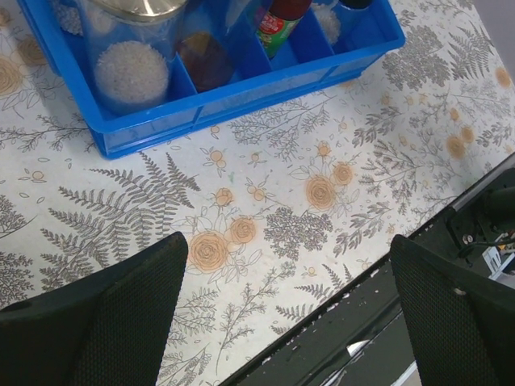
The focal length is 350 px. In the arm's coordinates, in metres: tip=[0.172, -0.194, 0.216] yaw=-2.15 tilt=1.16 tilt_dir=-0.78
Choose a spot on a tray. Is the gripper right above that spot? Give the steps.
Tray: pixel (311, 66)
Going straight down, the gripper lands at: (199, 262)
Error right in the picture ~ 0.076 m
Error up in the picture ~ 0.183 m
Picture right, in the arm's axes = (cos(yaw), sin(yaw)) = (cos(-2.15), sin(-2.15)) = (-0.547, -0.837)
Picture up, in the arm's axes = (-sin(yaw), cos(yaw)) = (0.837, -0.547)
Move = error right * picture right + error up * picture up = 0.076 * (-0.547, -0.837) + 0.183 * (0.837, -0.547) = (0.112, -0.164) m
Goal = tip + move = (0.172, -0.194) + (0.112, -0.164) = (0.284, -0.358) m
Length of the move = sqrt(0.112**2 + (-0.164)**2) = 0.199 m
Lined up (within 0.02 m)? 0.199 >= 0.02, so no
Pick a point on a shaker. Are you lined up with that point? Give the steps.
Shaker: pixel (130, 26)
Going straight down, the gripper lands at: (199, 262)
Error right in the picture ~ -0.077 m
Error up in the picture ~ 0.130 m
Picture right, in the arm's axes = (cos(yaw), sin(yaw)) = (cos(-2.15), sin(-2.15)) = (-0.547, -0.837)
Picture up, in the arm's axes = (-sin(yaw), cos(yaw)) = (0.837, -0.547)
Move = error right * picture right + error up * picture up = -0.077 * (-0.547, -0.837) + 0.130 * (0.837, -0.547) = (0.151, -0.007) m
Goal = tip + move = (0.172, -0.194) + (0.151, -0.007) = (0.323, -0.201) m
Length of the move = sqrt(0.151**2 + (-0.007)**2) = 0.151 m
Lined up (within 0.02 m)? 0.151 >= 0.02, so no
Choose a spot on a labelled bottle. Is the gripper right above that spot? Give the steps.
Labelled bottle: pixel (268, 34)
Going straight down, the gripper lands at: (199, 262)
Error right in the picture ~ 0.039 m
Error up in the picture ~ 0.222 m
Picture right, in the arm's axes = (cos(yaw), sin(yaw)) = (cos(-2.15), sin(-2.15)) = (-0.547, -0.837)
Picture up, in the arm's axes = (-sin(yaw), cos(yaw)) = (0.837, -0.547)
Move = error right * picture right + error up * picture up = 0.039 * (-0.547, -0.837) + 0.222 * (0.837, -0.547) = (0.164, -0.154) m
Goal = tip + move = (0.172, -0.194) + (0.164, -0.154) = (0.336, -0.348) m
Length of the move = sqrt(0.164**2 + (-0.154)**2) = 0.225 m
Lined up (within 0.02 m)? 0.225 >= 0.02, so no
